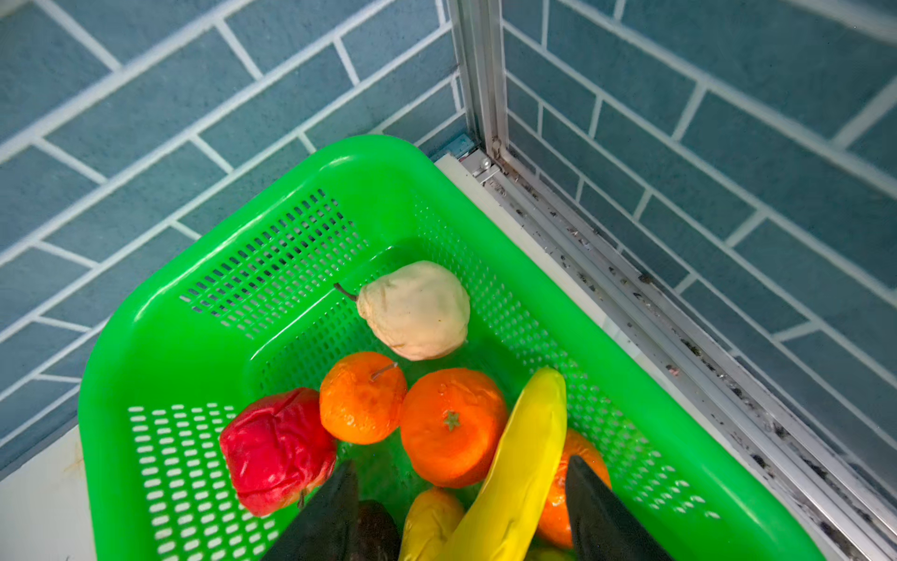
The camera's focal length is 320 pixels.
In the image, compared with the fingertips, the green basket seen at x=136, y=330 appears higher.
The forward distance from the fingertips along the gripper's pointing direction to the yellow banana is 3.4 cm.
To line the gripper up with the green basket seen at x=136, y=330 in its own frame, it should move 21.8 cm left and 3.2 cm down.
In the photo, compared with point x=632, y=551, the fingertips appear higher.
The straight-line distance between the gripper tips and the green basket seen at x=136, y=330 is 25.3 cm.
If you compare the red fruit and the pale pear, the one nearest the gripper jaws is the pale pear.
